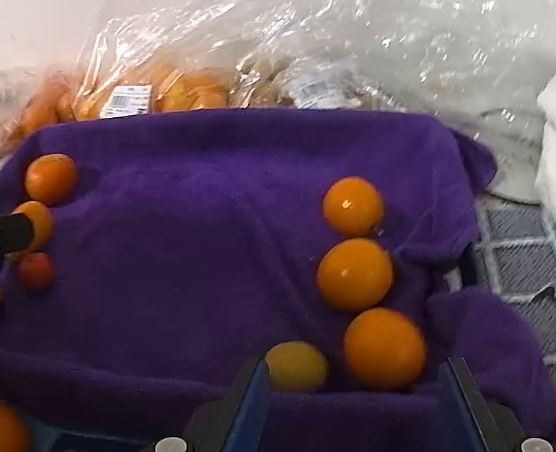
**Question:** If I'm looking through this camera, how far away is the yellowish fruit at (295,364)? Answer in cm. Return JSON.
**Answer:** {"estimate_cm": 15.9}

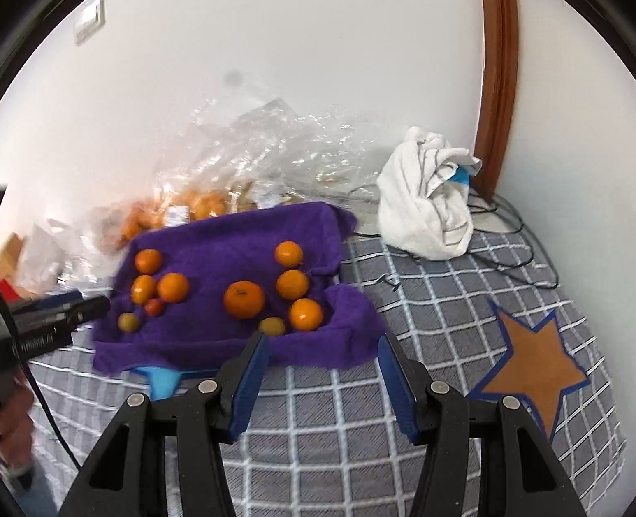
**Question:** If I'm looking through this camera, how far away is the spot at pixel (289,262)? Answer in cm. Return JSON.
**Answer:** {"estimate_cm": 30.4}

